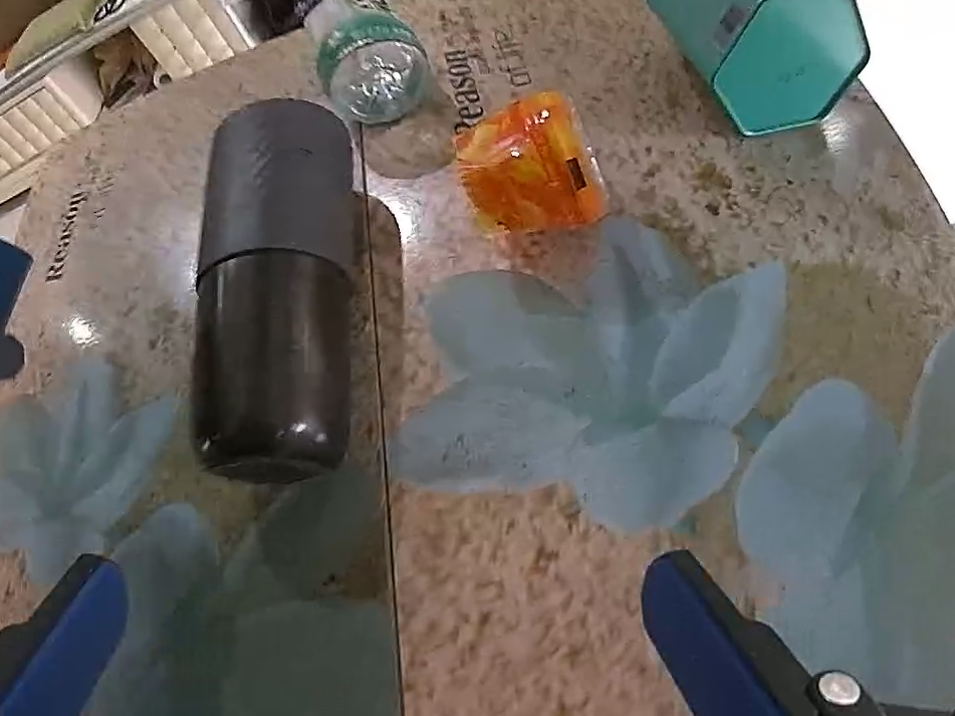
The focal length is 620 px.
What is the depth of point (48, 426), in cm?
36.1
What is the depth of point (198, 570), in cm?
28.8
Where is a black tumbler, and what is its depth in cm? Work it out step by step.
Location: (279, 203)
Edges: (197, 288), (350, 293)
Span in the image = sqrt((350 - 197)^2 + (293 - 288)^2) = 153 px
True span ≈ 6.8 cm
Distance = focal length * true span / span in the image = 620 * 6.8 / 153 = 27.6 cm
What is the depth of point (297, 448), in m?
0.240
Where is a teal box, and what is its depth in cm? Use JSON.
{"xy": [759, 17], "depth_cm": 20.5}
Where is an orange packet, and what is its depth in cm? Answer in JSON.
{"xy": [524, 167], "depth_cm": 24.6}
